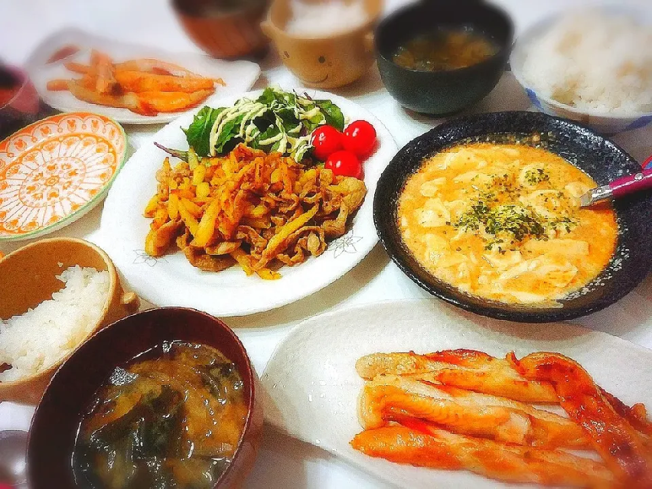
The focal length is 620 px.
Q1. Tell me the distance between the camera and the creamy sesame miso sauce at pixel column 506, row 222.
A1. ~0.484 metres

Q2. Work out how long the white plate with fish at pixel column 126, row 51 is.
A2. ~0.260 metres

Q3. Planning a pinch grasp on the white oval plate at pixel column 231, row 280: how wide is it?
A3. ~0.223 metres

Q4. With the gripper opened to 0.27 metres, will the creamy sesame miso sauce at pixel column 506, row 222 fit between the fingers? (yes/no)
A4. yes

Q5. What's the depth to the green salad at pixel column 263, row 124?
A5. ~0.608 metres

